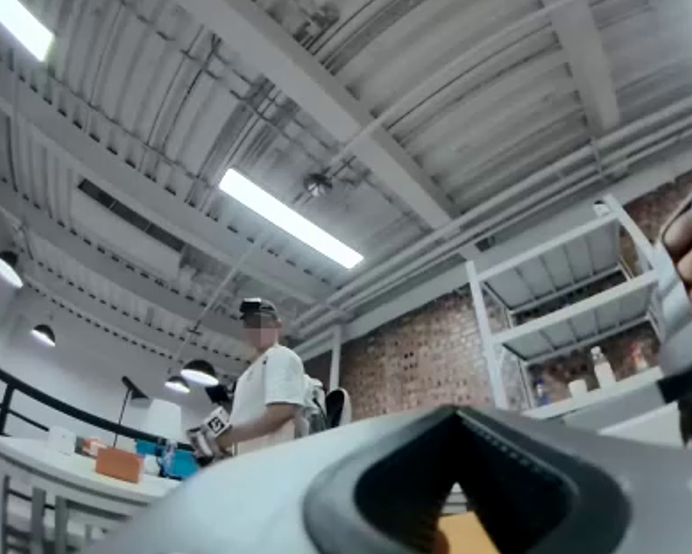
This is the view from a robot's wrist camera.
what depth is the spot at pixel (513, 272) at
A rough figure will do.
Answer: Maybe 1.18 m.
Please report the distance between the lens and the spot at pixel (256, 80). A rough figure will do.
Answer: About 1.48 m from the camera.
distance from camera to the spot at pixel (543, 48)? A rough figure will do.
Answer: It's about 1.00 m away.
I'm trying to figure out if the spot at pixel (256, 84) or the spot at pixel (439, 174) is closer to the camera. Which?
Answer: The closer one is the spot at pixel (256, 84).
